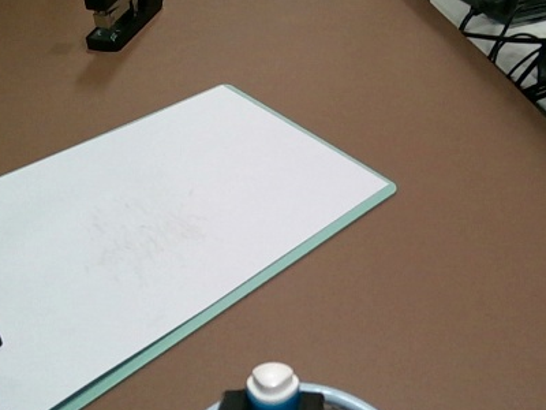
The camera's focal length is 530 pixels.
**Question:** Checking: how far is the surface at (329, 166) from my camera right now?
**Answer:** approximately 43.1 cm

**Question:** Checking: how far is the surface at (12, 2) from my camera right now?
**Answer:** approximately 70.7 cm

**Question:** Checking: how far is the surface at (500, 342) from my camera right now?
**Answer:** approximately 30.0 cm

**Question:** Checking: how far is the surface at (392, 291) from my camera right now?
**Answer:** approximately 33.2 cm

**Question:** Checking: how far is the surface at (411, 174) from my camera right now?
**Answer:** approximately 42.4 cm

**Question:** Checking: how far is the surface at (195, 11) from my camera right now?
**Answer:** approximately 67.8 cm

